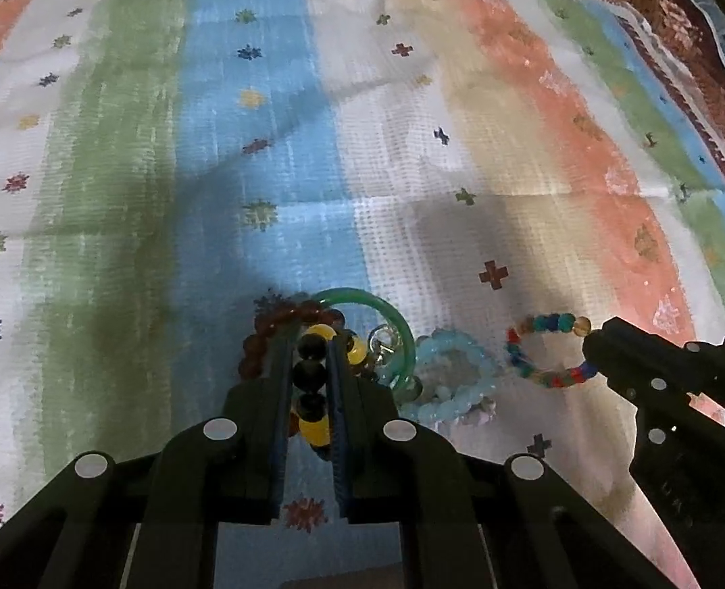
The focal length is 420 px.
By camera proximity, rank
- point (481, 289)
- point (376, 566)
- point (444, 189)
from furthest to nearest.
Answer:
point (444, 189) → point (481, 289) → point (376, 566)

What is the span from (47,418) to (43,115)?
0.239 metres

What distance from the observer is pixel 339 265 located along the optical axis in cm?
24.5

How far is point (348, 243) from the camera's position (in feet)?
0.826

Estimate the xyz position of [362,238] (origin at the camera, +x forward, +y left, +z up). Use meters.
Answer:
(0.254, 0.000, 0.034)

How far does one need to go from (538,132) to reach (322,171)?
21.0 centimetres

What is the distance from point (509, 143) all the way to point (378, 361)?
21.5 centimetres

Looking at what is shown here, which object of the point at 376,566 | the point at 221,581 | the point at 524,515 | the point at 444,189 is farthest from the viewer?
the point at 444,189

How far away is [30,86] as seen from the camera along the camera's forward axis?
242 millimetres

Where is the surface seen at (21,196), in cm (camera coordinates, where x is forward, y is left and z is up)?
(21.1, 23.5, 6.3)

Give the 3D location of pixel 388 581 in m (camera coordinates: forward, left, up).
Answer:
(0.185, -0.019, -0.155)

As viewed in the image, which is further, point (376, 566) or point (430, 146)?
point (430, 146)

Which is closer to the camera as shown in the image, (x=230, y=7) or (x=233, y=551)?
(x=233, y=551)

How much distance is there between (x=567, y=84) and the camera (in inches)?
15.26

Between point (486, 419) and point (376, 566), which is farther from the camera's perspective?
point (486, 419)

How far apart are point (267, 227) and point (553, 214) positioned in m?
0.216

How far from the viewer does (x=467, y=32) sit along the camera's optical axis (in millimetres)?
380

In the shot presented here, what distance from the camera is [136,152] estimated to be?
0.245 m

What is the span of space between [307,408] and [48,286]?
0.624 feet

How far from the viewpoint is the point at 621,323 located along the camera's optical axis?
0.552 feet

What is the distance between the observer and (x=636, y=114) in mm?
412

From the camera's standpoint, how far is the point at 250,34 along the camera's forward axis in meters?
0.309

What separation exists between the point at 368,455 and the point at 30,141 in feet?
1.078
